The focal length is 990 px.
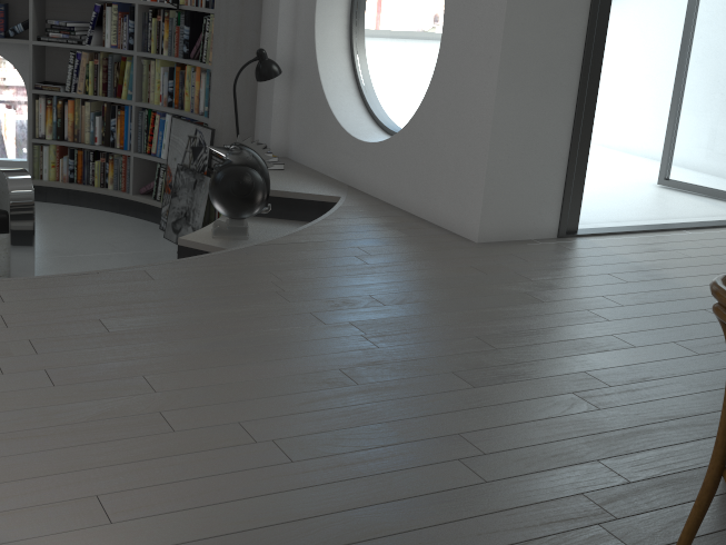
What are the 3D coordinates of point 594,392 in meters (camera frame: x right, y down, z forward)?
(0.75, 0.39, 3.28)

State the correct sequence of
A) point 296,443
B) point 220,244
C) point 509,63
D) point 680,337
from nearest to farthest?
1. point 296,443
2. point 680,337
3. point 509,63
4. point 220,244

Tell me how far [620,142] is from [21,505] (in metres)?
7.04

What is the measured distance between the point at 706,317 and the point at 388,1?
1138 inches

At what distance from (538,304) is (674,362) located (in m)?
0.67

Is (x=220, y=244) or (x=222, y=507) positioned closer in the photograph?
(x=222, y=507)

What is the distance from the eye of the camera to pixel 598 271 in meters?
4.70

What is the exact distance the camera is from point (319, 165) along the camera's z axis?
21.1ft

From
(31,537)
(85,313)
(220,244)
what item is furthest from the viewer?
(220,244)

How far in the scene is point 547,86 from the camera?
495 centimetres

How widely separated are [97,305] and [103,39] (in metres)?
4.40

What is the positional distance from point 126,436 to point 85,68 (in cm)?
548

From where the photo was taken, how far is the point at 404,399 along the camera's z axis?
10.1 ft

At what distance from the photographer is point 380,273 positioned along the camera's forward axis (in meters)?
4.36

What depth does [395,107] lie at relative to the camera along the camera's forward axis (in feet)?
75.4

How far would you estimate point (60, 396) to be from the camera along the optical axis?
2.85m

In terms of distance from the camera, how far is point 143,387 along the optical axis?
2968 mm

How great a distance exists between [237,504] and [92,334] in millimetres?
1192

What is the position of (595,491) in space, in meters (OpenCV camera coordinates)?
(0.60, 0.57, 2.63)

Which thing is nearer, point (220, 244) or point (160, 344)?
point (160, 344)

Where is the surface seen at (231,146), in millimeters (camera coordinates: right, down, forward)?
(-702, -676, 5222)

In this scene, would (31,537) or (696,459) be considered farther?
(696,459)

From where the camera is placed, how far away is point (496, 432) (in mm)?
2917
